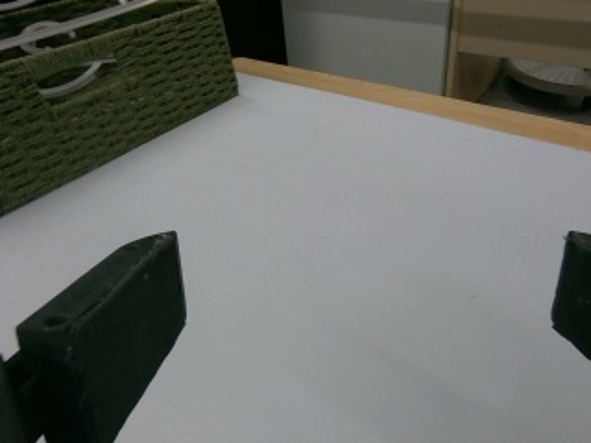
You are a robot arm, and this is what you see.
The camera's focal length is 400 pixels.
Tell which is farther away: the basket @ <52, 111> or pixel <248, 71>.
Pixel <248, 71>

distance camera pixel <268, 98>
54.6 centimetres

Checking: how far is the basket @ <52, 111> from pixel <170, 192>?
13.9 centimetres

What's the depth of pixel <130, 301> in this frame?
7.2 centimetres

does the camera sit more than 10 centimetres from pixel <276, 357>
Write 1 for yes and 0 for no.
1

